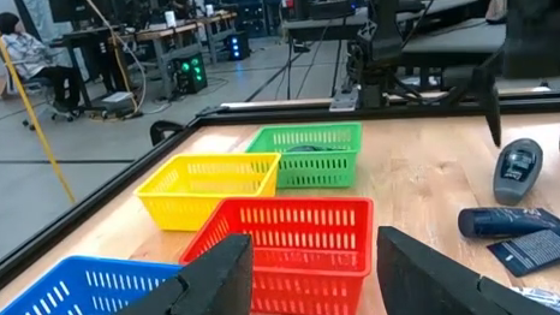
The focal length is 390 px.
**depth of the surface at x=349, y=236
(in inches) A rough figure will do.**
Roughly 15 inches from the viewpoint.

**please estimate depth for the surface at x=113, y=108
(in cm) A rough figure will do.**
Depth: 353 centimeters.

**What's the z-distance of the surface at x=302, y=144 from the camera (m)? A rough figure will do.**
0.61 meters.

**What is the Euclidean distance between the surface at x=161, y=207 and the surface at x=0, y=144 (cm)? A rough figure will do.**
It comes to 347 centimeters.

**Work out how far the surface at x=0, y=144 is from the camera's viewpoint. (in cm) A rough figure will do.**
Depth: 315 centimeters.

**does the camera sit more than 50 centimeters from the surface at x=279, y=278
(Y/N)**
N

